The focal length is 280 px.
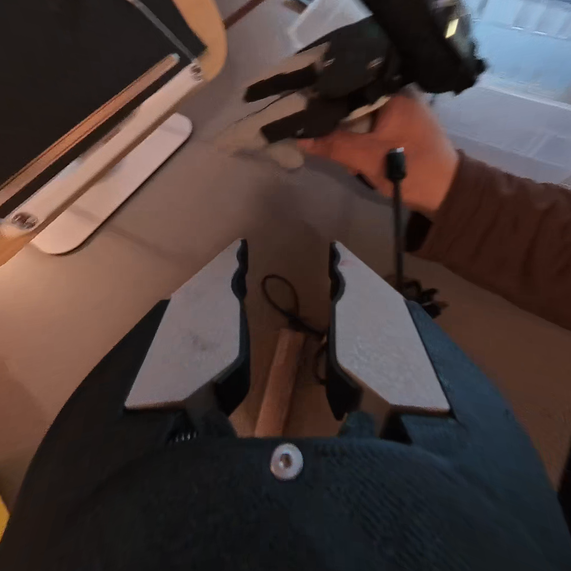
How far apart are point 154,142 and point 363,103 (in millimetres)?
276

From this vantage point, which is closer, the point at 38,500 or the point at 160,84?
the point at 38,500

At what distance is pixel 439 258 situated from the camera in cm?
23.8

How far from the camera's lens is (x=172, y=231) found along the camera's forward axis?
11.60 inches

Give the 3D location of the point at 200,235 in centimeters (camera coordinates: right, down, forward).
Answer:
(-8.9, -5.4, 29.1)

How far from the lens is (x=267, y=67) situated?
379 mm

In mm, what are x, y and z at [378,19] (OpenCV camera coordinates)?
(49, -141, 136)

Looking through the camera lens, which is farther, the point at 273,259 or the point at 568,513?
the point at 568,513

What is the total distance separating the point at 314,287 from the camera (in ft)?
0.86

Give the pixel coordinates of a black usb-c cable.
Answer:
[397, 187]

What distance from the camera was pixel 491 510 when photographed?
0.152ft

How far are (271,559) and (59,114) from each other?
0.29 metres

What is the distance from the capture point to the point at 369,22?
0.585ft

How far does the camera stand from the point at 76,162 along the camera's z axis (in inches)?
8.28

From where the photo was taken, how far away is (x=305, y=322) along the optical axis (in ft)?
0.83

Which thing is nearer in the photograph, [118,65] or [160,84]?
[118,65]

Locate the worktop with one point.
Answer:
[102,295]

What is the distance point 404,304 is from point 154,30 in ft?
1.00

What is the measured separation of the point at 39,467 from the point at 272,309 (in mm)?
206
